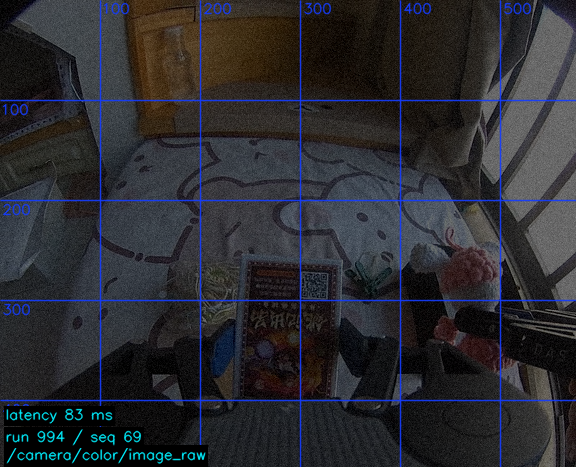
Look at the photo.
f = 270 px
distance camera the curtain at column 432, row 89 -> 49.9 cm.
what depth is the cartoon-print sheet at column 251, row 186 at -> 43.9 cm.
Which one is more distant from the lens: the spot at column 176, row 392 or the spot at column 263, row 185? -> The spot at column 263, row 185.
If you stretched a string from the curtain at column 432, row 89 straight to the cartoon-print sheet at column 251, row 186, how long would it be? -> 52.8 cm.
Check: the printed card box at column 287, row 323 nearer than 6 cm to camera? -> No.
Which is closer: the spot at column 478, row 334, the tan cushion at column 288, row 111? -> The spot at column 478, row 334.
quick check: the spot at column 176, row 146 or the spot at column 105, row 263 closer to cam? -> The spot at column 105, row 263.
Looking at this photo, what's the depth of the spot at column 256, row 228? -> 38.8 cm.
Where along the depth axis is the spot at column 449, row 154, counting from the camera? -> 50.5 cm.
